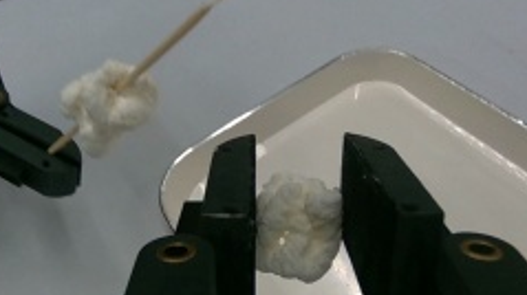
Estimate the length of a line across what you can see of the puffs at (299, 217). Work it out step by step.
True size ≈ 1.9 cm
Edges: (296, 278), (301, 179)
Size in pixels = sqrt((301 - 296)^2 + (278 - 179)^2) = 99 px
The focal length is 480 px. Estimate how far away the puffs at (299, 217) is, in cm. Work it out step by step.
Depth = focal length * true size / size in pixels = 480 * 1.9 / 99 = 9.2 cm
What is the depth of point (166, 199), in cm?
22.9
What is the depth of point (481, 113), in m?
0.219
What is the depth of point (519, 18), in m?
0.277
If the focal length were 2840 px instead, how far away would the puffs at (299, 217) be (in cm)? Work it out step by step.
Depth = focal length * true size / size in pixels = 2840 * 1.9 / 99 = 54.5 cm
